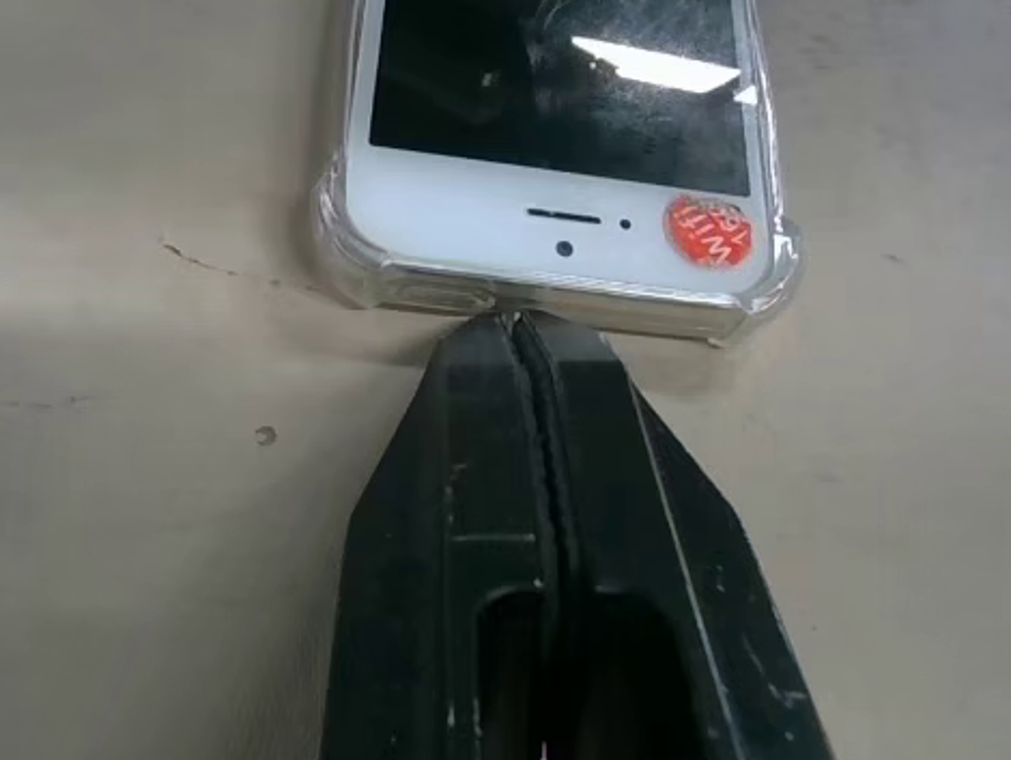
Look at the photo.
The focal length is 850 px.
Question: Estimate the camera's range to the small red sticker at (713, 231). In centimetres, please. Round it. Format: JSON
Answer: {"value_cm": 11}

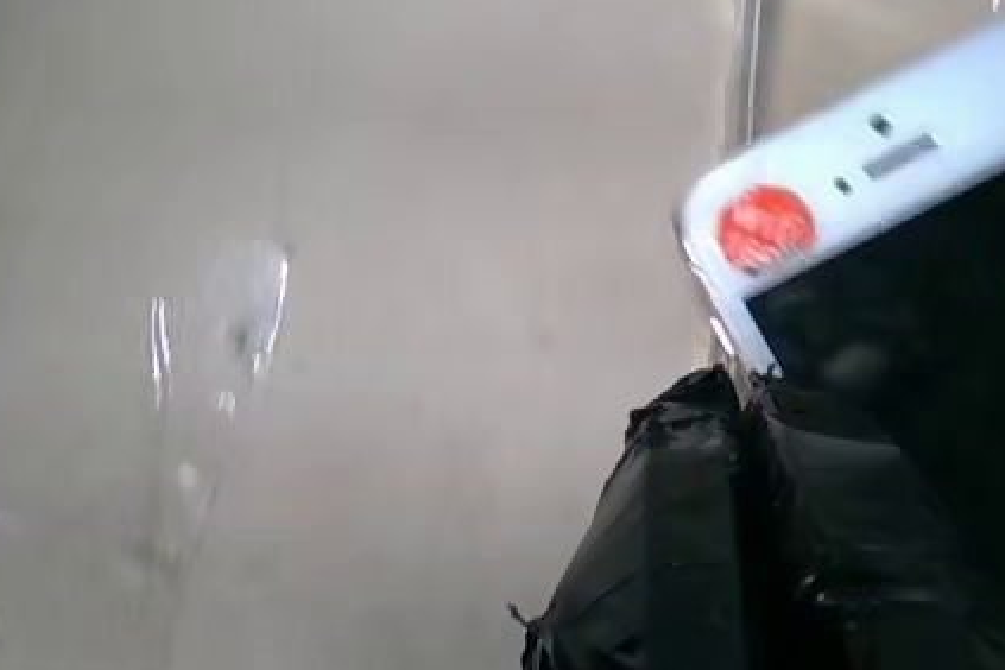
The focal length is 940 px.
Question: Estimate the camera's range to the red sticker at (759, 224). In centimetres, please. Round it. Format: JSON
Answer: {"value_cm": 11}

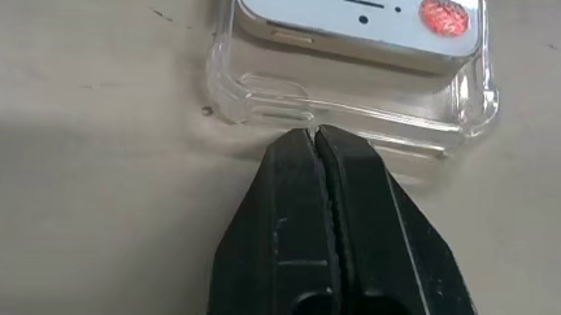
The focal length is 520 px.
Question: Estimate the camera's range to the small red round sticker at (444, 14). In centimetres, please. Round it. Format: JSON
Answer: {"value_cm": 11}

